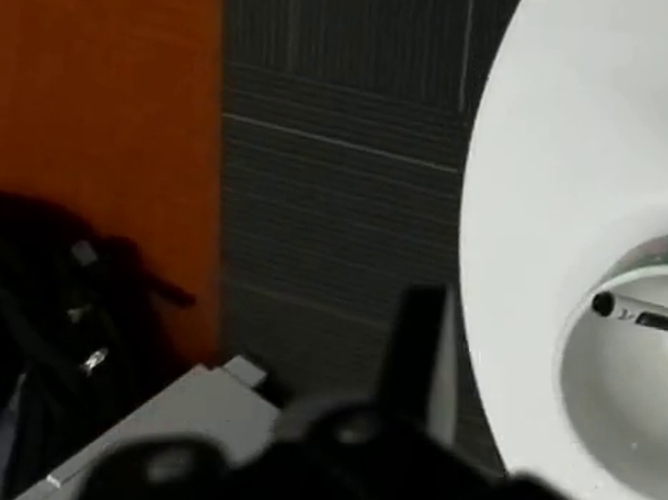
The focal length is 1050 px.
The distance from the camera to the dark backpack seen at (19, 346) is 1.609 metres.
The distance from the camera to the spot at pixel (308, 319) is 1.546 metres.
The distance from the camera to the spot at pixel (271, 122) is 1.458 metres.
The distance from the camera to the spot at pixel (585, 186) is 0.507 metres.
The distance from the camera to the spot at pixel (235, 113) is 1.482 metres.
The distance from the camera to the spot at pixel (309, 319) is 1.543 metres.
